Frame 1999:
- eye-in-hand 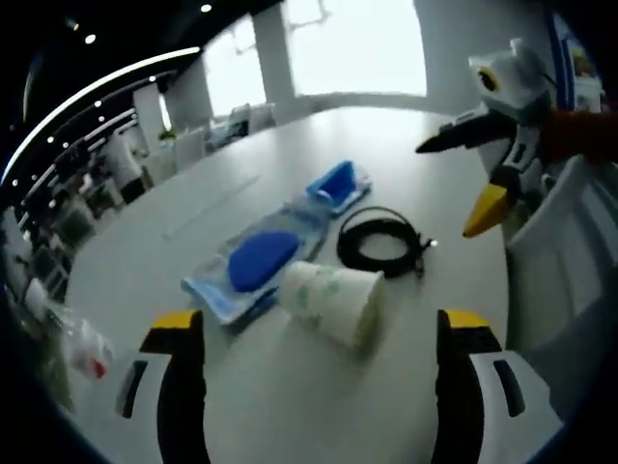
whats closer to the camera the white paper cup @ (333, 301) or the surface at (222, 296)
the white paper cup @ (333, 301)
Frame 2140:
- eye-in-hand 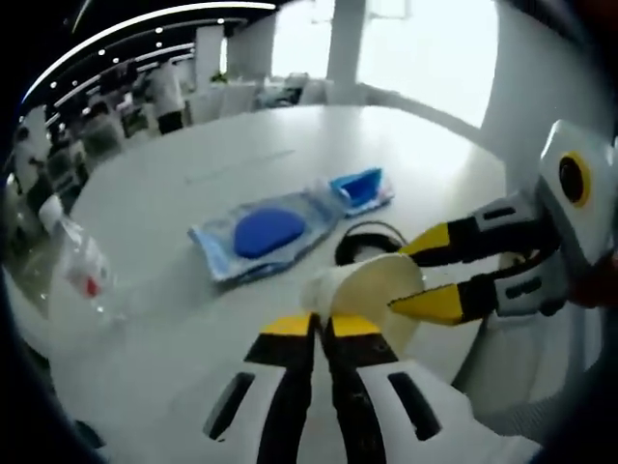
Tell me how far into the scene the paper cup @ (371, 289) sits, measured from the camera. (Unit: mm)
109 mm
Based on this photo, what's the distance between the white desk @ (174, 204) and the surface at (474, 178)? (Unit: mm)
916 mm
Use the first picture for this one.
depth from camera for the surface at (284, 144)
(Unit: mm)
762 mm
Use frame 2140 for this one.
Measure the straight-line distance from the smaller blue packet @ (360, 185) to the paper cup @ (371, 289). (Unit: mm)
291 mm
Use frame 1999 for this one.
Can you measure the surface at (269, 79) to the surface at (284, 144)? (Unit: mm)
2534 mm
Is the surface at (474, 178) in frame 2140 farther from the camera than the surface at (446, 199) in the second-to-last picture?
yep
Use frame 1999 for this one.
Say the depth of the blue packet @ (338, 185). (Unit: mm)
367 mm
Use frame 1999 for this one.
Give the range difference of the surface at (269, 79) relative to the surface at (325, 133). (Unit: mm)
1585 mm
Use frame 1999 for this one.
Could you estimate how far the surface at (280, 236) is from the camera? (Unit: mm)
288 mm
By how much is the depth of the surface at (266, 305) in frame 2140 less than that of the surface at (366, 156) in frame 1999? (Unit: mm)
322 mm
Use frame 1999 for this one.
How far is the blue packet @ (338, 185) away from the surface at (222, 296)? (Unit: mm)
265 mm
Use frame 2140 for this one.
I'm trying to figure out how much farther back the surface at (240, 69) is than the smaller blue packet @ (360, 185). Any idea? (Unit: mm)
3455 mm
